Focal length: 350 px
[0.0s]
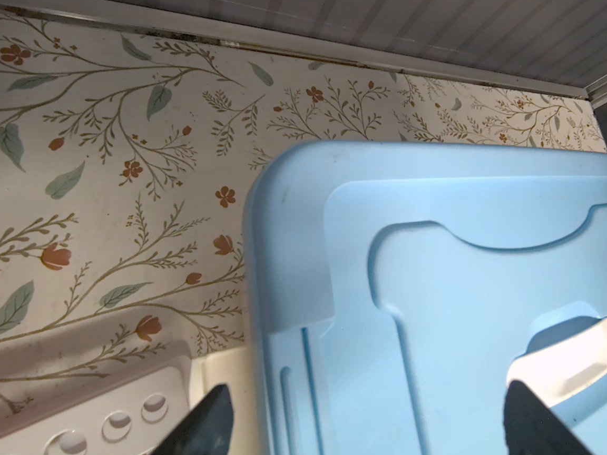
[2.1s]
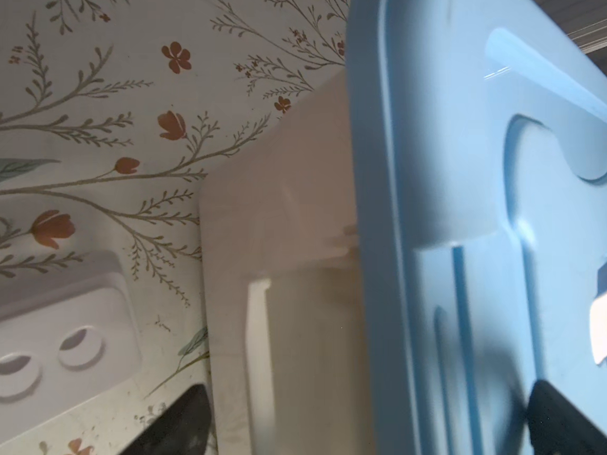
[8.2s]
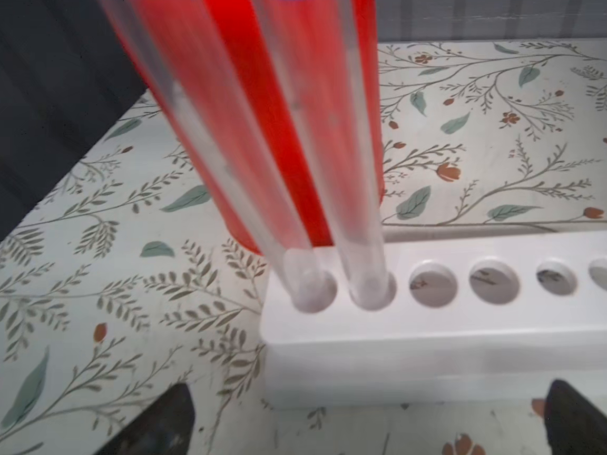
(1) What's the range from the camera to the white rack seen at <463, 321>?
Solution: Approximately 11.3 cm.
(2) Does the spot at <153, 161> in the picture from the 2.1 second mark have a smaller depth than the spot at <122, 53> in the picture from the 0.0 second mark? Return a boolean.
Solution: True
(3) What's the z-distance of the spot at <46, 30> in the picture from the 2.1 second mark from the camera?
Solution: Approximately 18.9 cm.
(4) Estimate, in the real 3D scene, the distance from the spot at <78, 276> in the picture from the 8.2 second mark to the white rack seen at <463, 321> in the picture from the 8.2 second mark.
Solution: Approximately 21.6 cm.
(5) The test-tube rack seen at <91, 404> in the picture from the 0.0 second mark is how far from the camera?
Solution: Approximately 22.0 cm.
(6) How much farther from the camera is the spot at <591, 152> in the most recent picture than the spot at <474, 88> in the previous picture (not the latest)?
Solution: 12.6 cm.
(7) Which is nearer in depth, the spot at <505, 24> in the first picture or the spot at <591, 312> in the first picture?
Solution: The spot at <591, 312> in the first picture.
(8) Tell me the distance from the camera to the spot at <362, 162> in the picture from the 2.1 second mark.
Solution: Approximately 7.4 cm.
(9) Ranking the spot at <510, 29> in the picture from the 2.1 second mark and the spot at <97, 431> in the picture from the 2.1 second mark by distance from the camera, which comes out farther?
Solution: The spot at <97, 431> in the picture from the 2.1 second mark.
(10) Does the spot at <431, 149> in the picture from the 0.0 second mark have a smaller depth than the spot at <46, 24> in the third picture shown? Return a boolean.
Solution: True
